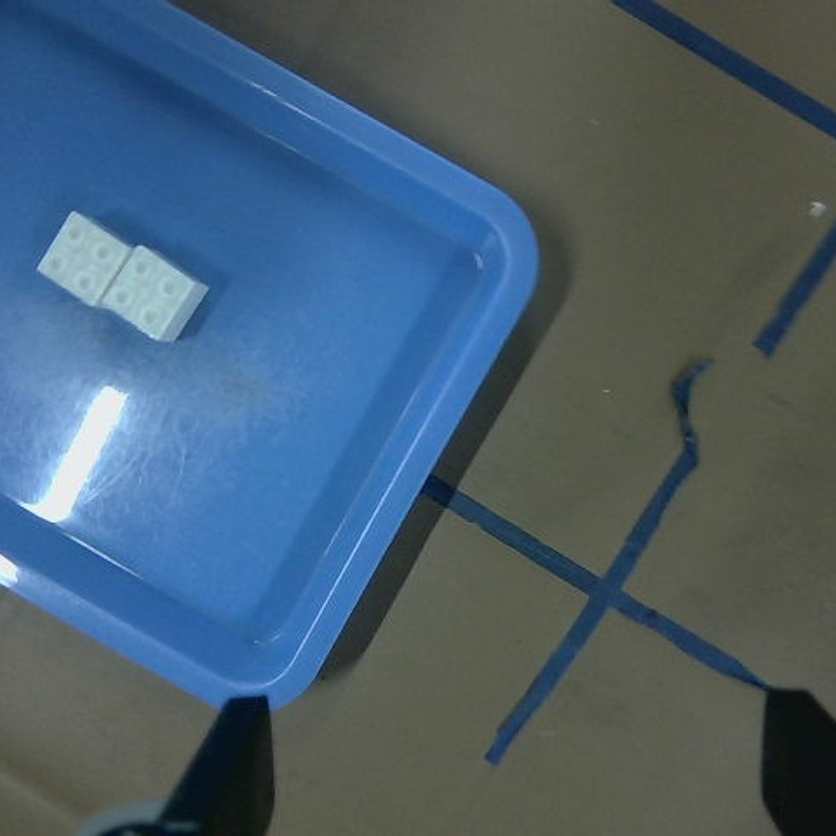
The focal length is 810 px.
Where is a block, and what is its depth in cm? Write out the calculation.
Pixel: (84, 260)
Endpoints: (63, 288), (103, 229)
Span in pixels = sqrt((103 - 63)**2 + (288 - 229)**2) = 71 px
Real span ~ 3.3 cm
Depth = focal length * real span / span in pixels = 810 * 3.3 / 71 = 37.6 cm
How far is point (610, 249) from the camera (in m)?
0.377
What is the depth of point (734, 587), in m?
0.384
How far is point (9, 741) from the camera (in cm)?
41.0
